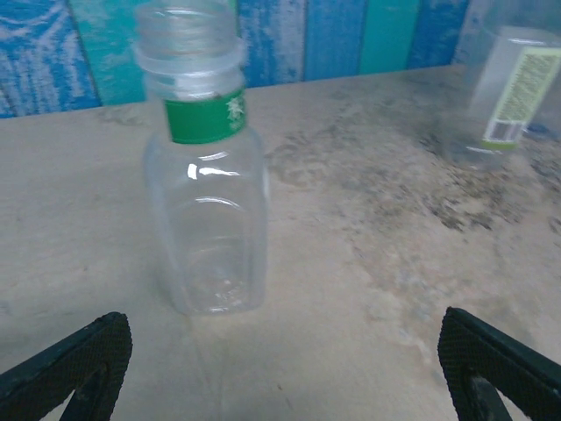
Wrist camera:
Can you estimate how wide the pale green label @ (209,120) actually is, in centimetres? Use a full sentence.
Answer: The breadth of the pale green label @ (209,120) is about 1.7 centimeters.
Please compute the straight-line distance between the labelled bottle @ (205,179) and the pale green label @ (209,120). (in centimetres) Use a full sentence.
Answer: The direct distance between the labelled bottle @ (205,179) and the pale green label @ (209,120) works out to 2.5 centimeters.
how long is the pale green label @ (209,120) actually, not in the image
(in centimetres) Use a full sentence.
Answer: A ruler laid along the pale green label @ (209,120) would read about 3.2 centimeters.
